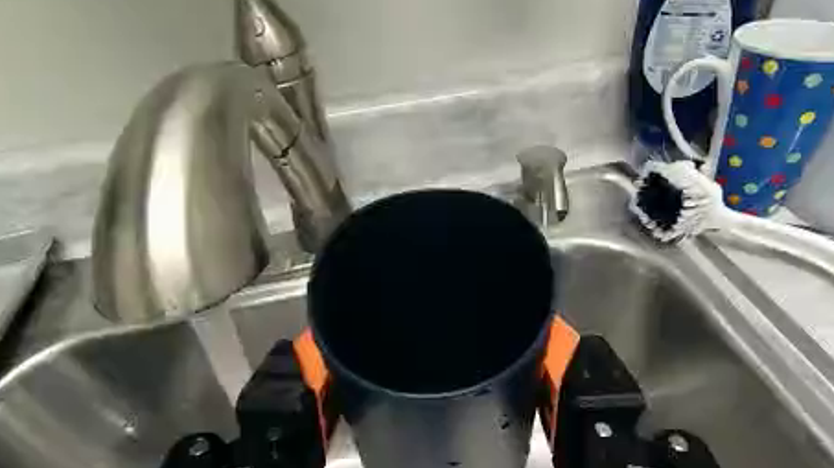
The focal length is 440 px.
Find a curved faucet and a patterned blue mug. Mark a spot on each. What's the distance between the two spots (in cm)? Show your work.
Curved faucet: pixel (179, 240), depth ≈ 12.3 cm
Patterned blue mug: pixel (788, 74), depth ≈ 29.2 cm
Difference across the image ≈ 33.0 cm
Depth difference = 29.2 − 12.3 = 16.9 cm
Distance = √(difference across the image² + depth difference²) = √(33.0² + 16.9²) = 37.1 cm
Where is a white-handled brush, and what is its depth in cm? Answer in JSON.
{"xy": [678, 203], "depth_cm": 33.8}
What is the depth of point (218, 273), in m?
0.125
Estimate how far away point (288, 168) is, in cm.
27.5
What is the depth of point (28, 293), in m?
0.369
